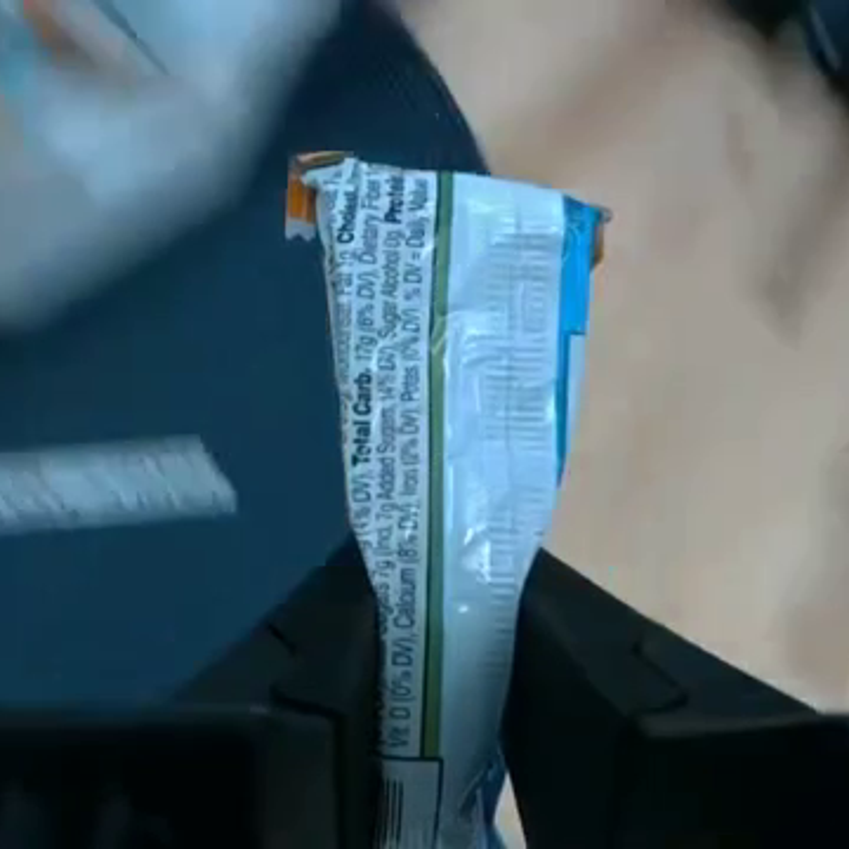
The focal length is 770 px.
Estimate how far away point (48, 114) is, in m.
0.25
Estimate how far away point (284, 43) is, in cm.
30.2
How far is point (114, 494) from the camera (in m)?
0.21
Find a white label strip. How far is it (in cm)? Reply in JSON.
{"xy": [109, 484], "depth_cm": 21.5}
